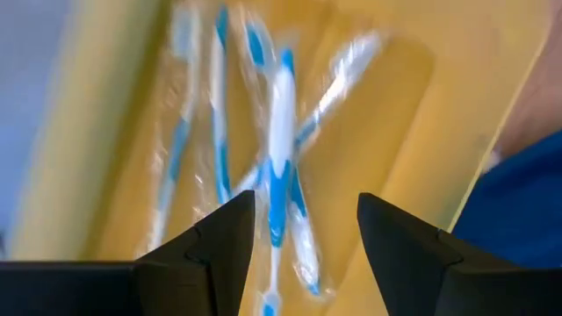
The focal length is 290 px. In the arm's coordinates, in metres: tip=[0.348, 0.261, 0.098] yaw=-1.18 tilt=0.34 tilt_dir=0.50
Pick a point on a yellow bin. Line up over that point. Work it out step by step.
Yellow bin: at (420, 118)
Going straight down, the gripper lands at: (303, 188)
Offset right in the image ~ 0.077 m
Offset up in the image ~ 0.045 m
Image right, in the arm's axes = (cos(yaw), sin(yaw)) = (cos(-1.18), sin(-1.18)) = (0.381, -0.925)
Image up, in the arm's axes = (-sin(yaw), cos(yaw)) = (0.925, 0.381)
Move = offset right * image right + offset up * image up = 0.077 * (0.381, -0.925) + 0.045 * (0.925, 0.381) = (0.071, -0.054) m
New position = tip + move = (0.348, 0.261) + (0.071, -0.054) = (0.419, 0.207) m
Distance to move = sqrt(0.071**2 + (-0.054)**2) = 0.089 m
Lined up to begin with (within 0.02 m)? 0.089 >= 0.02, so no
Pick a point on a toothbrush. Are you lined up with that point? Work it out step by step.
Toothbrush: at (221, 25)
Going straight down, the gripper lands at: (303, 188)
Offset right in the image ~ -0.048 m
Offset up in the image ~ 0.097 m
Image right, in the arm's axes = (cos(yaw), sin(yaw)) = (cos(-1.18), sin(-1.18)) = (0.381, -0.925)
Image up, in the arm's axes = (-sin(yaw), cos(yaw)) = (0.925, 0.381)
Move = offset right * image right + offset up * image up = -0.048 * (0.381, -0.925) + 0.097 * (0.925, 0.381) = (0.071, 0.081) m
New position = tip + move = (0.348, 0.261) + (0.071, 0.081) = (0.419, 0.342) m
Distance to move = sqrt(0.071**2 + 0.081**2) = 0.108 m
Lined up (within 0.02 m)? 0.108 >= 0.02, so no
